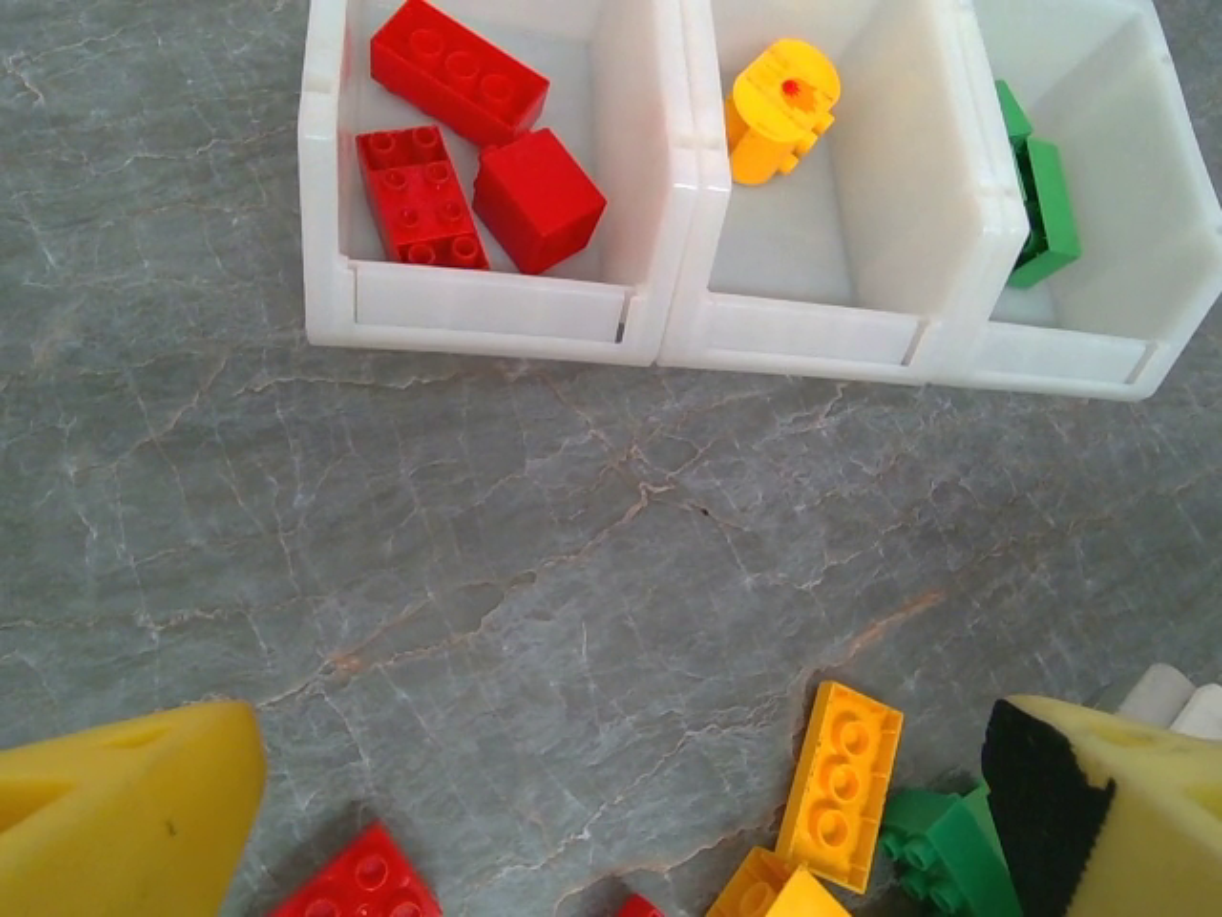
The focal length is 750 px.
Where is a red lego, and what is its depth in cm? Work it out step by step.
Pixel: (541, 205)
Edges: (495, 147), (576, 251)
Size in the image = sqrt((576 - 495)^2 + (251 - 147)^2) = 132 px
Physical size: about 4.8 cm
Distance from the camera = focal length * physical size / size in the image = 750 * 4.8 / 132 = 27.3 cm
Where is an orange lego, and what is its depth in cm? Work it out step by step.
Pixel: (833, 812)
Edges: (795, 775), (884, 795)
Size in the image = sqrt((884 - 795)^2 + (795 - 775)^2) = 91 px
Physical size: about 3.3 cm
Distance from the camera = focal length * physical size / size in the image = 750 * 3.3 / 91 = 27.2 cm
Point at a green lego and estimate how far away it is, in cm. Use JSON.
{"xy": [940, 839], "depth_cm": 25.4}
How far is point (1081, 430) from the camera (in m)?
0.364
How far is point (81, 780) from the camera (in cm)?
7.2
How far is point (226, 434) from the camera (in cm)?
25.3
